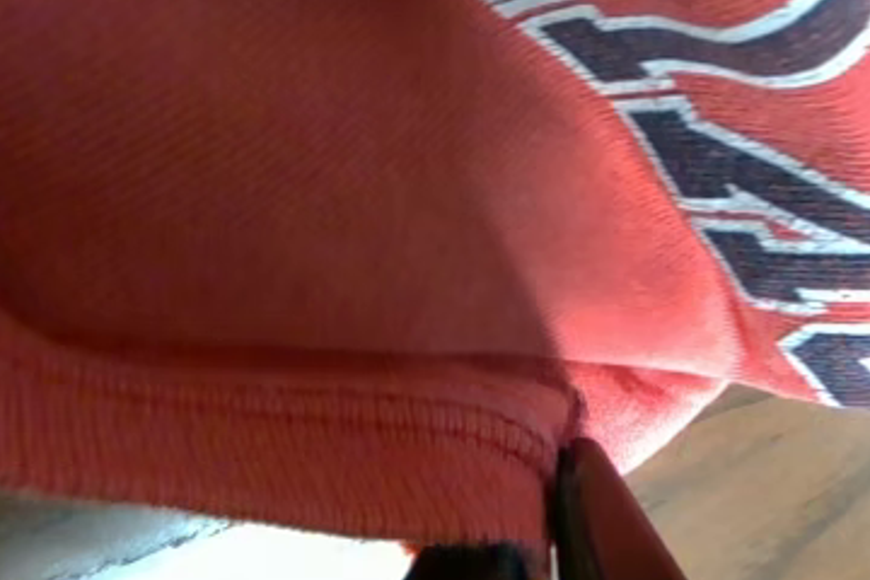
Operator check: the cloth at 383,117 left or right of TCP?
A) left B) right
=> A)
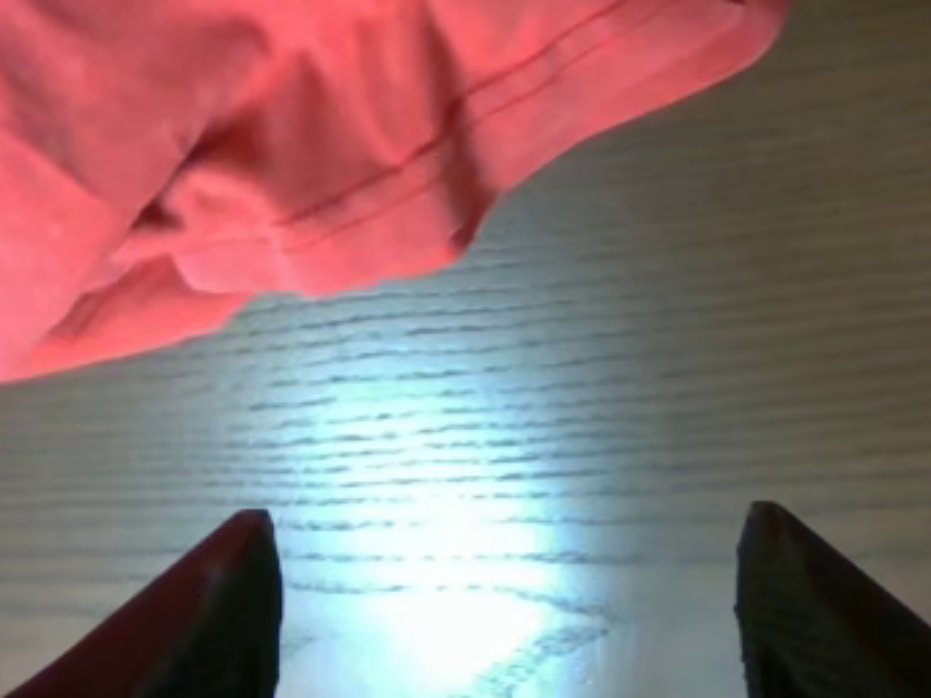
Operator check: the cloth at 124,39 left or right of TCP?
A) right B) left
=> B)
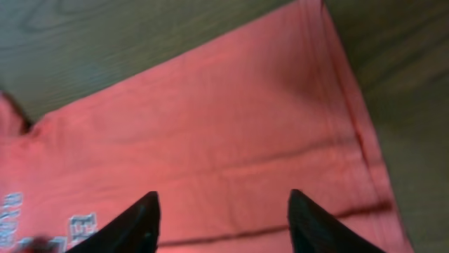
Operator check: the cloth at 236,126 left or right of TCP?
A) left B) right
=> B)
